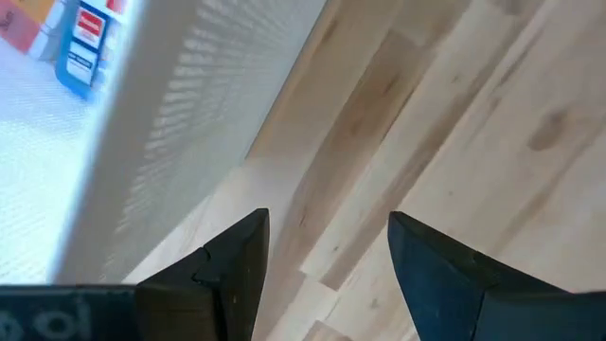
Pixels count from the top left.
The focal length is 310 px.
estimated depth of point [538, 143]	9.7 in.
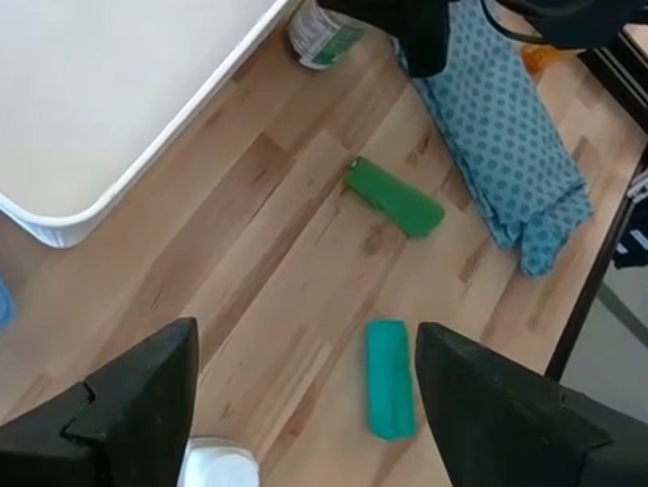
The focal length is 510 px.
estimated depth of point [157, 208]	16.3 in.
